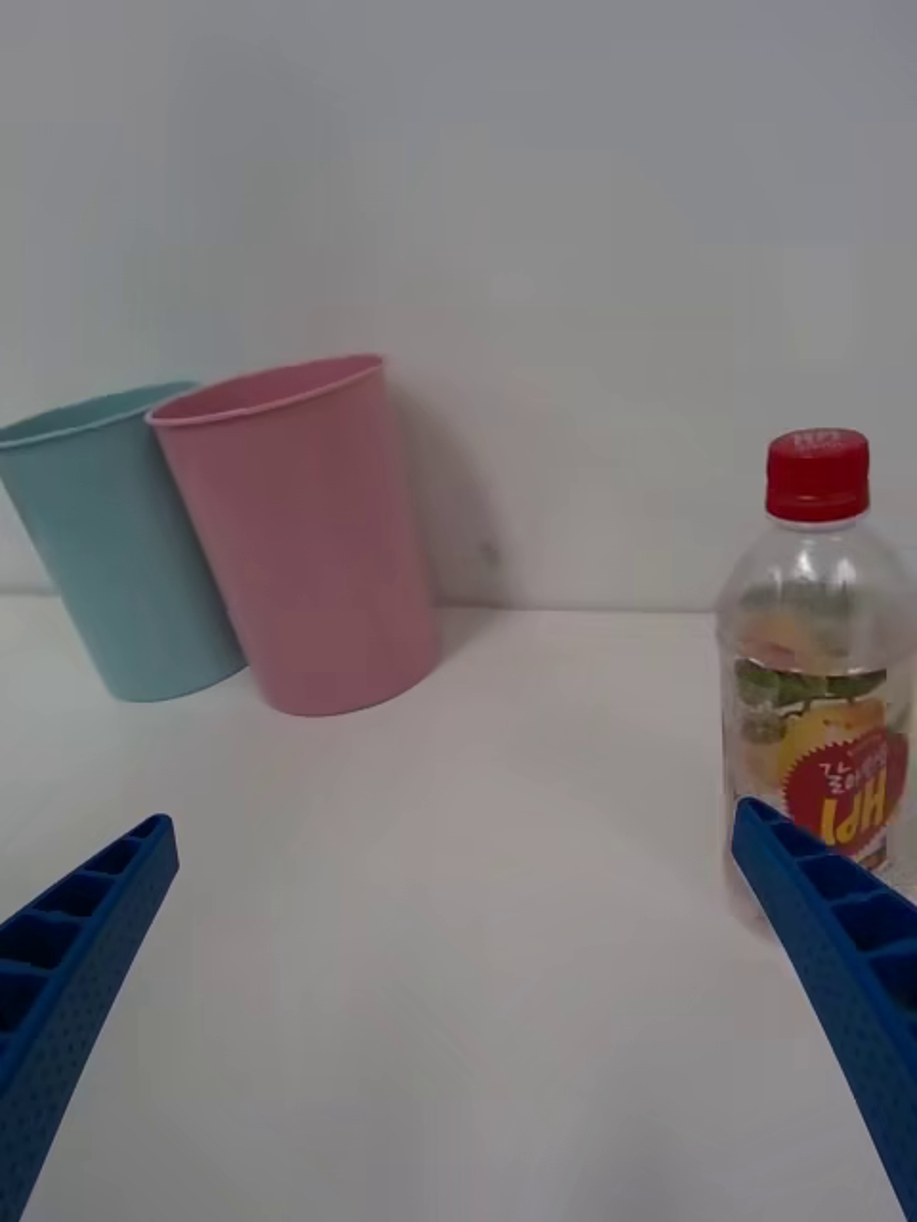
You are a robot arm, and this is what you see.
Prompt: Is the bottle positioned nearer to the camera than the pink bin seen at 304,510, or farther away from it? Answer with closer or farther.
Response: closer

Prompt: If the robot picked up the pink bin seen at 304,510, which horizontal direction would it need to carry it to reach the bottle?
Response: right

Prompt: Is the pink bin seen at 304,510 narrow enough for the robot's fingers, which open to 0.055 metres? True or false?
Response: false

